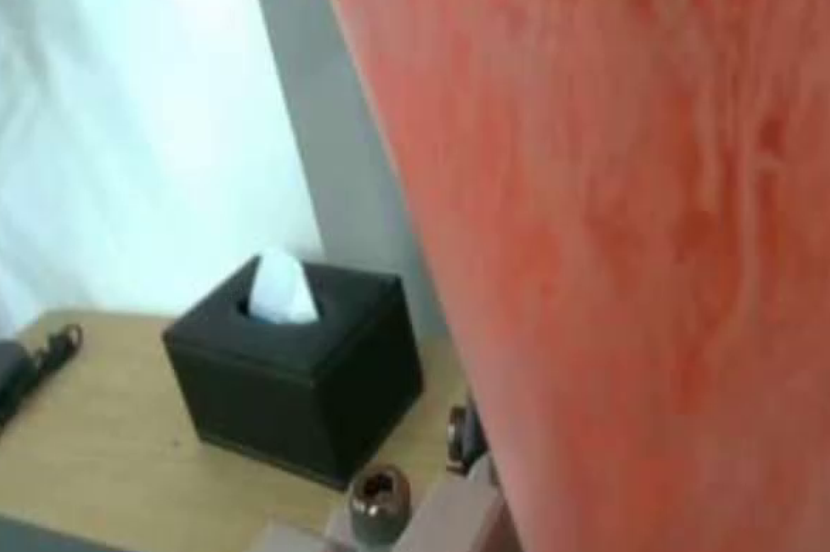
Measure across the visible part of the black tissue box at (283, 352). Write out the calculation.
Real span ≈ 22.5 cm
Opposite edges: (182, 317), (413, 399)
Span in pixels = √((413 - 182)² + (399 - 317)²) = 245 px
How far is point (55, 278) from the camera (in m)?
0.978
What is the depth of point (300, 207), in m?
0.738
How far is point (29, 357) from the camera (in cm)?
84.3
